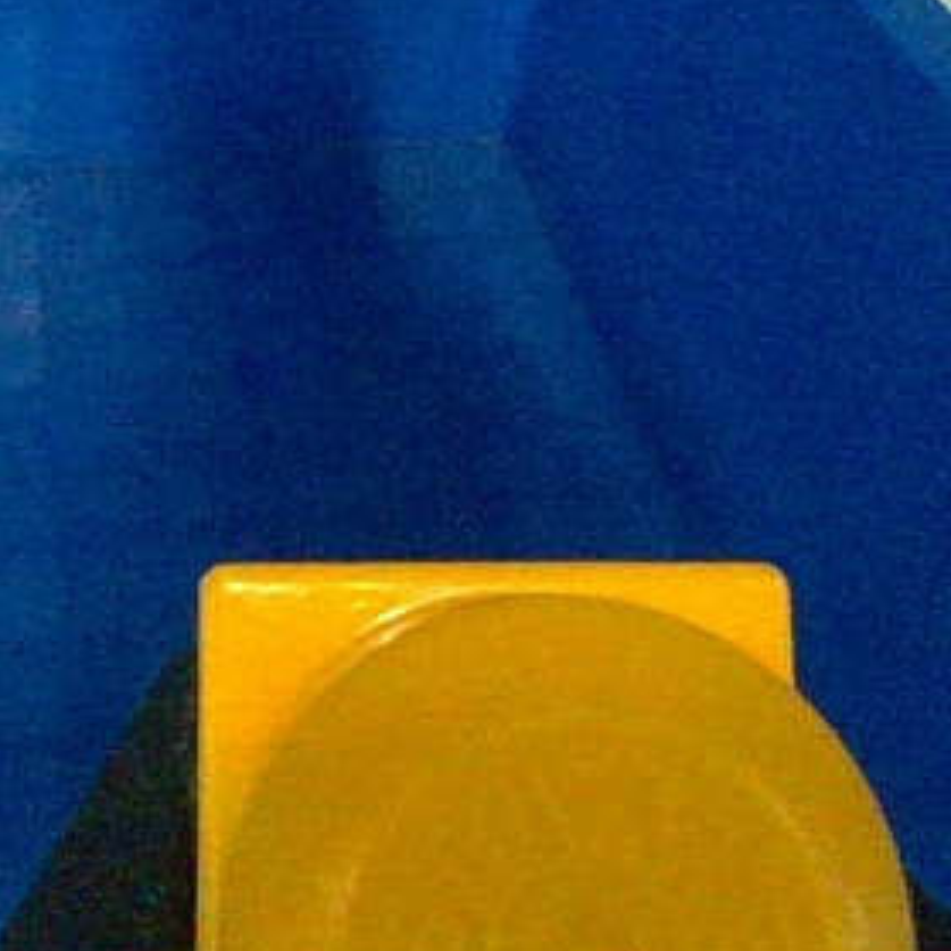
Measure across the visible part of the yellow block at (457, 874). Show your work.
Actual size ≈ 3.3 cm
Edges: (199, 874), (904, 874)
Size in pixels = 904 − 199 = 705 px
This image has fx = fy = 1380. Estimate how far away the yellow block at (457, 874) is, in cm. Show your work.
Distance from the camera = focal length × actual size / size in pixels = 1380 × 3.3 / 705 = 6.5 cm
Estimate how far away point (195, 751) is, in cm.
7.5
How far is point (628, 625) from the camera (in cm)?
6.9
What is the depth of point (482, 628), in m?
0.069
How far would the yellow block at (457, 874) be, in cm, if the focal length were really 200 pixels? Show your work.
Distance from the camera = focal length × actual size / size in pixels = 200 × 3.3 / 705 = 0.9 cm
